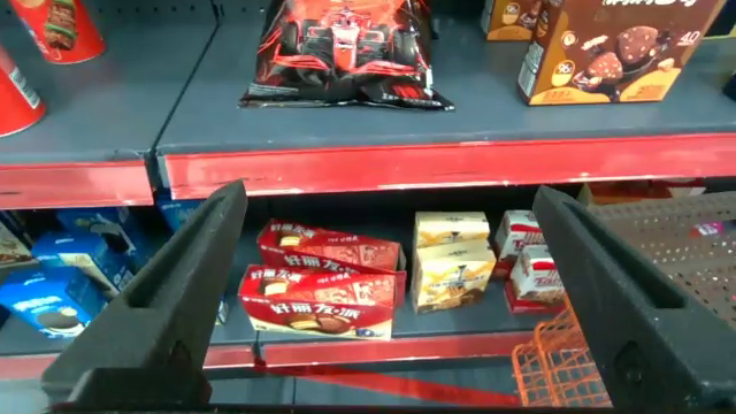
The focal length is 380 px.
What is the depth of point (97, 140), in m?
0.34
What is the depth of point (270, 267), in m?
0.59
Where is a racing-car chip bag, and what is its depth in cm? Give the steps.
Position in the image: (343, 47)
Endpoints: (257, 52), (429, 55)
Size in pixels = √((429 - 257)² + (55 - 52)²) = 172 px
True size ≈ 15.7 cm
Depth = focal length × true size / size in pixels = 380 × 15.7 / 172 = 34.7 cm
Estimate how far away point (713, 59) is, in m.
0.43
